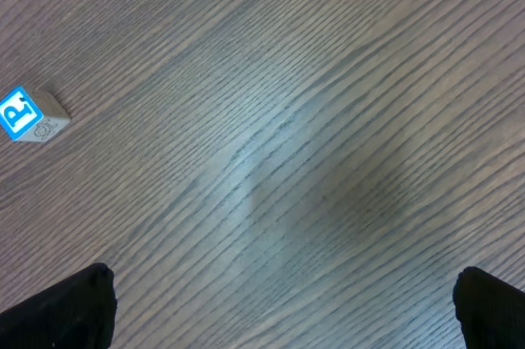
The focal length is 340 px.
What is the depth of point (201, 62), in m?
0.271
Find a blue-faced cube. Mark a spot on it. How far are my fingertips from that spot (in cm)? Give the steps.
Where the fingertips would meet: pixel (291, 283), depth ≈ 9.5 cm
Blue-faced cube: pixel (29, 114), depth ≈ 24.9 cm
Forward = object depth - fingertip depth = 24.9 - 9.5 = 15.4 cm
Right of the fingertips ≈ -19.3 cm
Down from the fingertips ≈ -6.8 cm
Total distance = √(forward² + right² + down²) = √(15.4² + (-19.3)² + (-6.8)²) = 25.6 cm
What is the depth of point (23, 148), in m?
0.281
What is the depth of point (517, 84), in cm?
25.8
